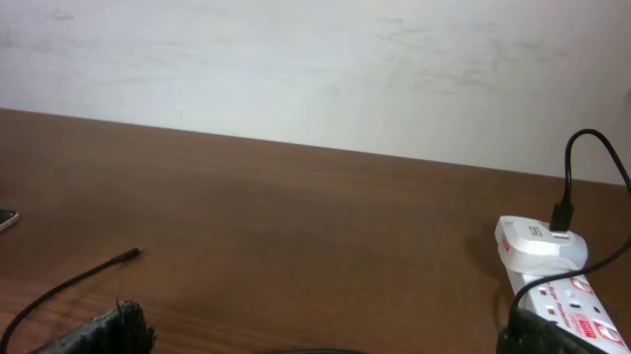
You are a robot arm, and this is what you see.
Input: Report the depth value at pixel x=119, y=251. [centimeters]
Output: 37.9
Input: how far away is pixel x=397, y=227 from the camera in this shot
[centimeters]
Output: 44.3
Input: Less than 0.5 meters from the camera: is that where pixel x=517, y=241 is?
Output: yes
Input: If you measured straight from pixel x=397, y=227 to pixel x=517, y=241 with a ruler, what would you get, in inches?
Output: 5.5
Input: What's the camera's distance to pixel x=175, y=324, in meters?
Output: 0.303
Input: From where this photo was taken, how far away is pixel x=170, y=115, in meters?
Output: 0.676
